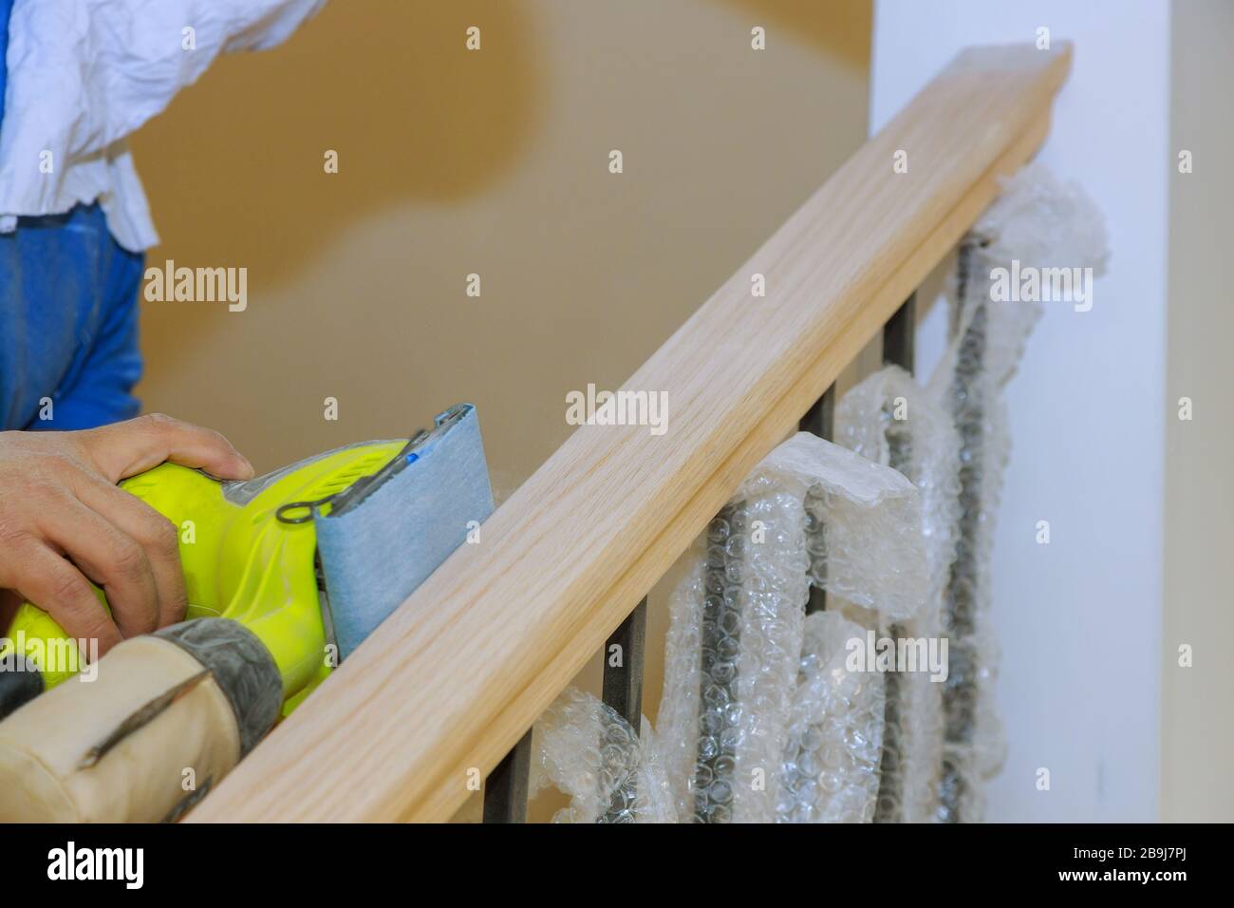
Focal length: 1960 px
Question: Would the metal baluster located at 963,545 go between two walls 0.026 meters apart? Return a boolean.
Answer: True

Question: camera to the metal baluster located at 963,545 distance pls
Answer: 1.81 meters.

